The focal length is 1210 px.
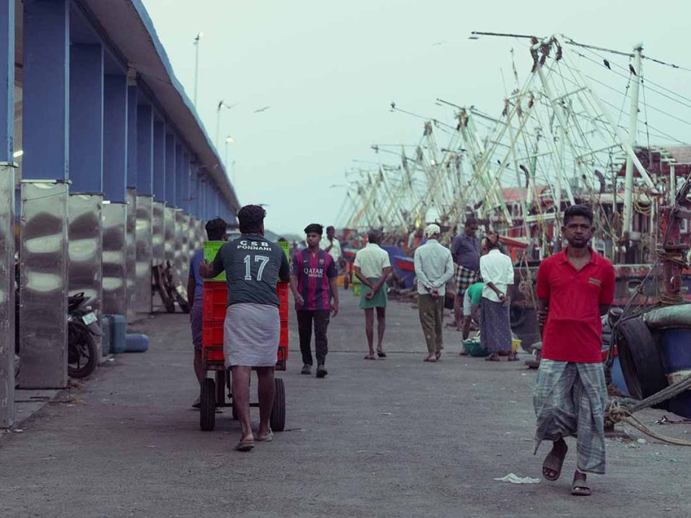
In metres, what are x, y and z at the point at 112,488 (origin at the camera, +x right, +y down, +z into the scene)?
(-1.46, 1.44, 7.57)

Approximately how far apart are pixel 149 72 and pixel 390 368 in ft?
27.5

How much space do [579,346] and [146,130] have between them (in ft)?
64.1

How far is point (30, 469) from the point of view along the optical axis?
8.31 m

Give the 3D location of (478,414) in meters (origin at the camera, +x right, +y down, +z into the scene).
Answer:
(1.27, 1.49, 11.62)

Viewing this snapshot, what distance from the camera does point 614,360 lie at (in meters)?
13.7

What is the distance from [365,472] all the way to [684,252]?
588 cm

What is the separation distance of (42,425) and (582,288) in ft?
17.0

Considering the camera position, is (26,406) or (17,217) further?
(17,217)

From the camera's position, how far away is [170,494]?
24.2ft

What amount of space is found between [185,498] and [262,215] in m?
3.00

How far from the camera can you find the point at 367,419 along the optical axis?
36.5 ft

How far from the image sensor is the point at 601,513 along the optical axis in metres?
6.94

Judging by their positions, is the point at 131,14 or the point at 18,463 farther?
the point at 131,14

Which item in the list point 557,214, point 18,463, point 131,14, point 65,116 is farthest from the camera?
point 557,214

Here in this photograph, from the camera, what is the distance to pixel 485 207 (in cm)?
5667

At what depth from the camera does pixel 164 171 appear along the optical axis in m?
30.7

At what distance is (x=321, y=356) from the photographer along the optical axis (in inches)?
582

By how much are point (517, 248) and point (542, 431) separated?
35.0 m

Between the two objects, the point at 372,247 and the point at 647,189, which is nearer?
the point at 372,247

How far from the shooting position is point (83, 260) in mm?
15737

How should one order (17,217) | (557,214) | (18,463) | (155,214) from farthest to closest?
(557,214), (155,214), (17,217), (18,463)

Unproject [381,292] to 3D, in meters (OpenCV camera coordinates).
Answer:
(0.52, 0.48, 17.45)
